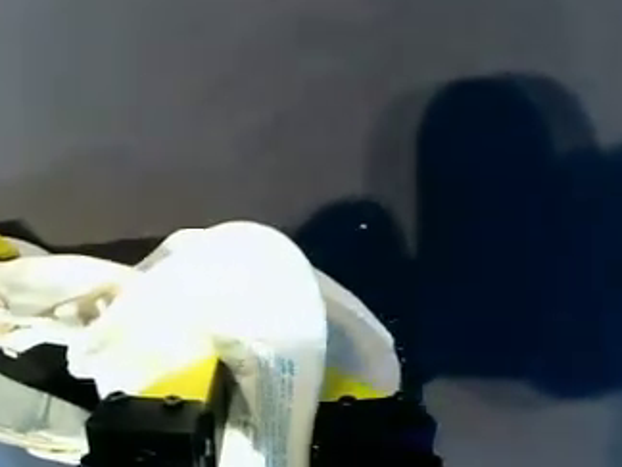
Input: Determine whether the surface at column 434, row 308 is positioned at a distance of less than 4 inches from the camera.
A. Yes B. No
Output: B.
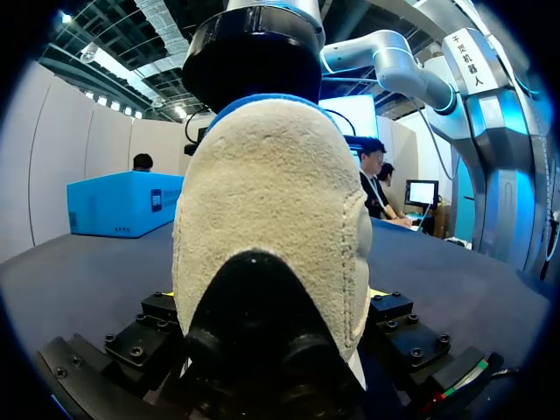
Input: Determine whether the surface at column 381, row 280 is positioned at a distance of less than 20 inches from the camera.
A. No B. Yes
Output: B.
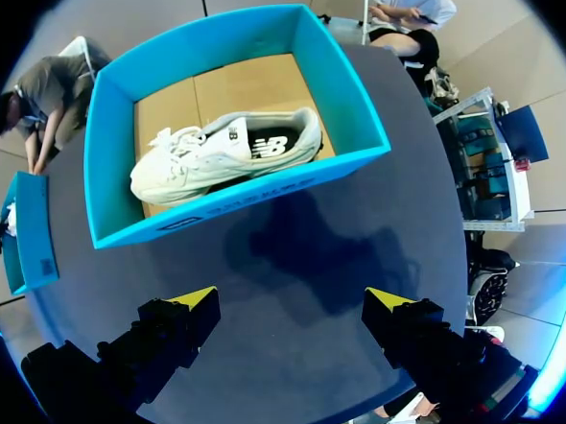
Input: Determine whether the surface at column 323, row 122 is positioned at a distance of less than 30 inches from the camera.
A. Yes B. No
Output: A.
